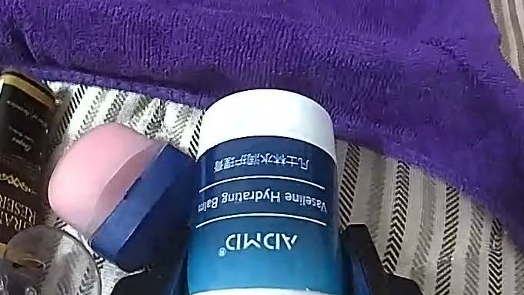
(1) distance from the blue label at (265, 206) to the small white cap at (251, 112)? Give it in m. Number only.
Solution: 0.024
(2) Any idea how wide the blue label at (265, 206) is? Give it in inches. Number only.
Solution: 1.2
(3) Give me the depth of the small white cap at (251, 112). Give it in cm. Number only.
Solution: 10.8
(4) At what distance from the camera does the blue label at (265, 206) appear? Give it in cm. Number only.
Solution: 9.4
